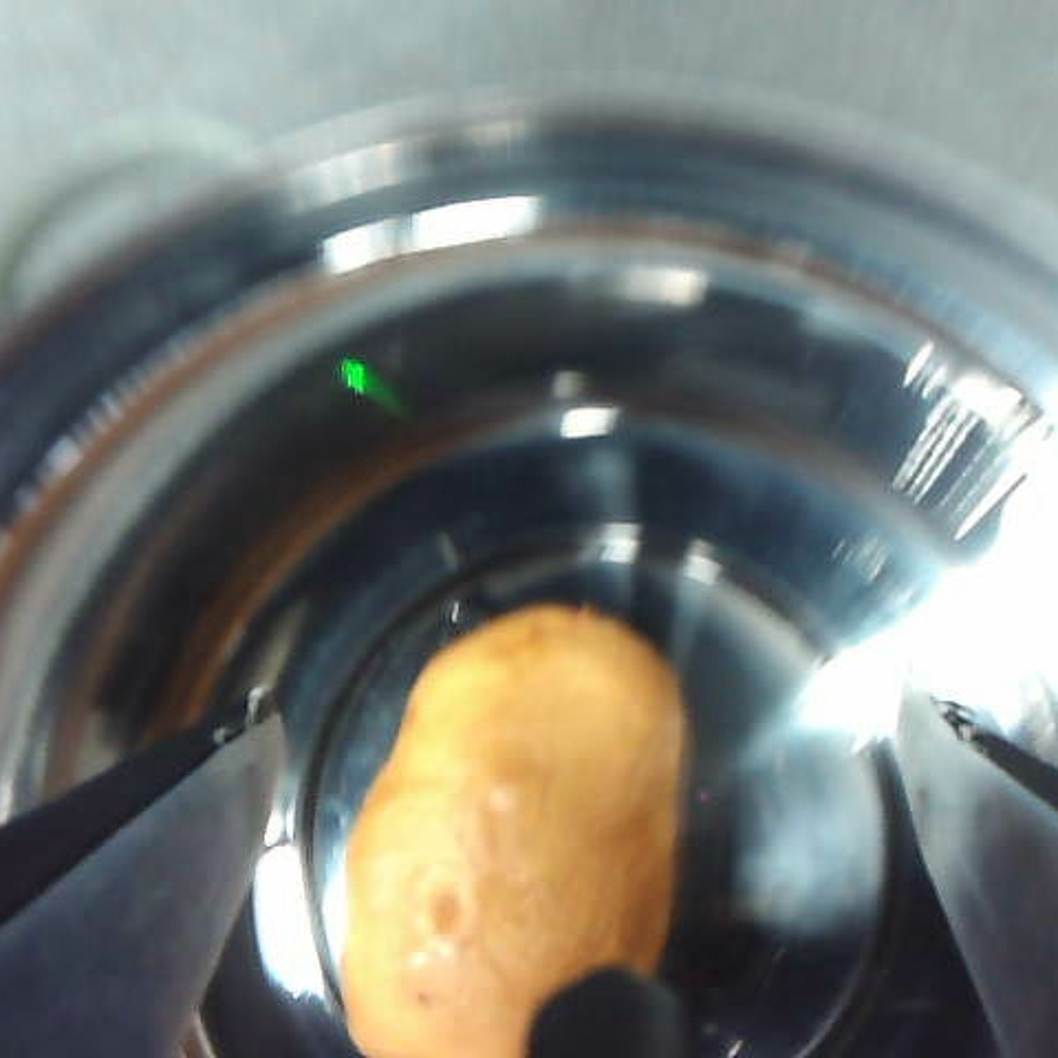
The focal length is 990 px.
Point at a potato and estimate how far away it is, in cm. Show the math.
Position in the image: (516, 827)
Edges: (354, 823), (677, 845)
Size in the image = sqrt((677 - 354)^2 + (845 - 823)^2) = 324 px
Real size: about 5.7 cm
Depth = focal length * real size / size in the image = 990 * 5.7 / 324 = 17.4 cm
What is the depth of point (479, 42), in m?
0.337
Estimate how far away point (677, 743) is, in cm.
17.5
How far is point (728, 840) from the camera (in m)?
0.230
